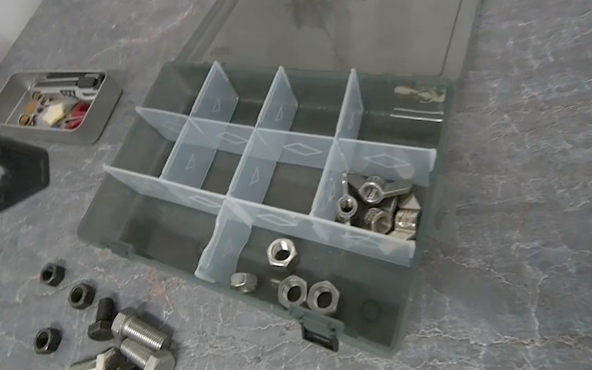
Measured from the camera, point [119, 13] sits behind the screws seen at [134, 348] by 0.270 meters.
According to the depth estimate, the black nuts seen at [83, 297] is 0.370 meters from the camera.
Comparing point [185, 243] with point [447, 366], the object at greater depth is point [185, 243].
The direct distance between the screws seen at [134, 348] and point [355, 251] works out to 0.201 meters.
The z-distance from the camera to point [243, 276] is 0.305 meters.
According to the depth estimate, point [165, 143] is 0.424 meters from the camera.
